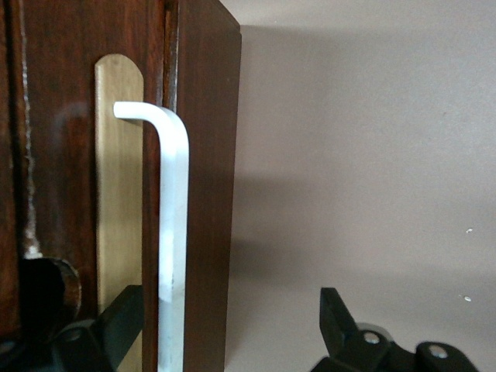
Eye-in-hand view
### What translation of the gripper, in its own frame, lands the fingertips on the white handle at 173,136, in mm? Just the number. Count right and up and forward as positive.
(-23, 88, -28)

